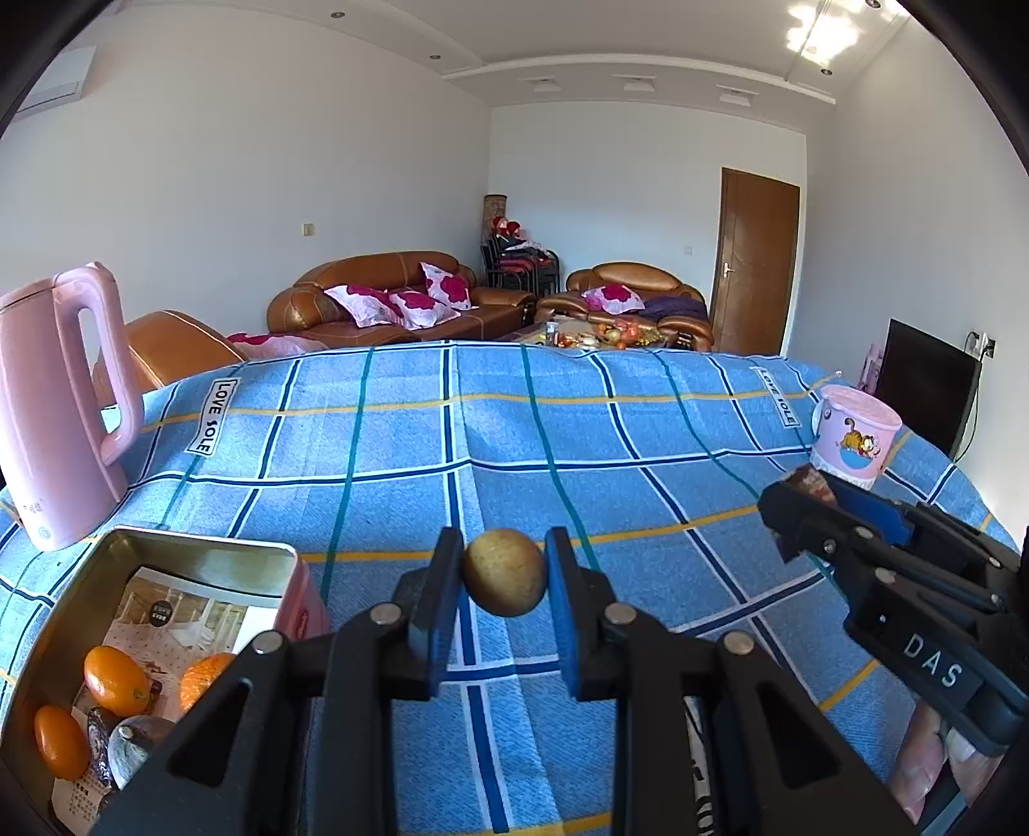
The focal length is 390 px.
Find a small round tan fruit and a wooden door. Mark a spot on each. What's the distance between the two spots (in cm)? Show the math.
Small round tan fruit: at (505, 581), depth ≈ 10.3 cm
Wooden door: at (756, 256), depth ≈ 312.3 cm
Gap in the image plane ≈ 325.5 cm
Depth gap = 312.3 - 10.3 = 302.0 cm
Total distance = √(gap in the image plane² + depth gap²) = √(325.5² + 302.0²) = 444.0 cm
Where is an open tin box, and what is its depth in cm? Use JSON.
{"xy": [192, 559], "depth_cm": 16.1}
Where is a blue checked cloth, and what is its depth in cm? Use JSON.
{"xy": [399, 450], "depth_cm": 30.2}
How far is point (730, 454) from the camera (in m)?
0.327
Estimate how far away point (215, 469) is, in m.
0.270
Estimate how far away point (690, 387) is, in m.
0.383
